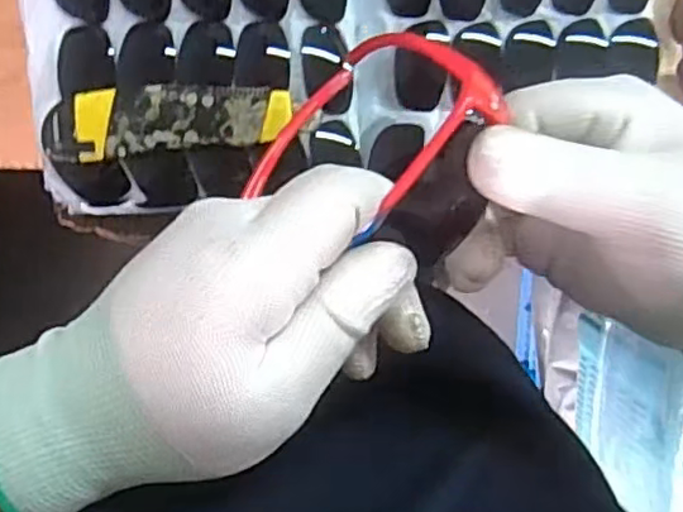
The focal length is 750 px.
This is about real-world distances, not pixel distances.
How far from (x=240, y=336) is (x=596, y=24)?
1.219 ft

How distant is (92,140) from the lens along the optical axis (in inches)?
17.00

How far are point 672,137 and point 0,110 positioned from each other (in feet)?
1.56

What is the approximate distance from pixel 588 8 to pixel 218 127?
0.820 feet

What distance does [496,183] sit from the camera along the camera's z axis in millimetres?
224

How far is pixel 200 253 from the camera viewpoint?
0.21 m

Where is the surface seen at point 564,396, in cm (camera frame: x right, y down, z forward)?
(31.9, 20.1, 107.3)

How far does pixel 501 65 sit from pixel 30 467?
0.37 m

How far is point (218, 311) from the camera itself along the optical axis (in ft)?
0.68

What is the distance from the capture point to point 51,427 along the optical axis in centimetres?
22.7

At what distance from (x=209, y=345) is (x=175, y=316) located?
1.3 centimetres

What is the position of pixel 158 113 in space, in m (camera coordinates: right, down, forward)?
(-0.106, -0.083, 0.434)

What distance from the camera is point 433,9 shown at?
46.6 centimetres

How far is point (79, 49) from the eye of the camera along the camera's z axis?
0.45 m

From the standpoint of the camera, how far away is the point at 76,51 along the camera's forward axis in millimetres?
451

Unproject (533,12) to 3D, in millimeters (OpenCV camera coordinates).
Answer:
(122, -155, 474)

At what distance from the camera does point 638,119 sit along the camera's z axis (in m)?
0.25
